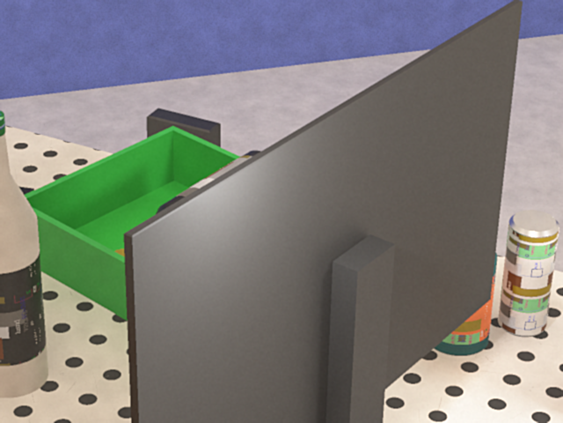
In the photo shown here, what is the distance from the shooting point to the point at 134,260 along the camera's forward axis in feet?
3.328

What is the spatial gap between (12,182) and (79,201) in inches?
13.99

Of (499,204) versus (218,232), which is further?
(499,204)

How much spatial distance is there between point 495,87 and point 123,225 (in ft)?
1.953

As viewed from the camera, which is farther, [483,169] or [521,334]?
[521,334]

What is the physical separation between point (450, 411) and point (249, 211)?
496 millimetres

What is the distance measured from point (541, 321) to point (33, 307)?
0.545 metres

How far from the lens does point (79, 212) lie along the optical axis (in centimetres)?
180.0

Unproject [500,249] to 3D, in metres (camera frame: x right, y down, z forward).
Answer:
(0.515, 0.090, 3.534)

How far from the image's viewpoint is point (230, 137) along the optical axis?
13.120 feet

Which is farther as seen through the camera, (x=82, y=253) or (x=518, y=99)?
(x=518, y=99)

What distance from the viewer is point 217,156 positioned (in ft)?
6.022

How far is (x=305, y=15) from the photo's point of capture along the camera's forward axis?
14.184 ft

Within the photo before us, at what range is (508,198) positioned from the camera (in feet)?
12.280

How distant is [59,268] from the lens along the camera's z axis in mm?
1700

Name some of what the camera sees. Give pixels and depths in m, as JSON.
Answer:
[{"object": "can", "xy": [528, 272], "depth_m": 1.588}]

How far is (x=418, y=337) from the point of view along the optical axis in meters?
1.424

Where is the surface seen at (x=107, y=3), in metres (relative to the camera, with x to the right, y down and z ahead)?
(-0.477, -0.569, 4.120)
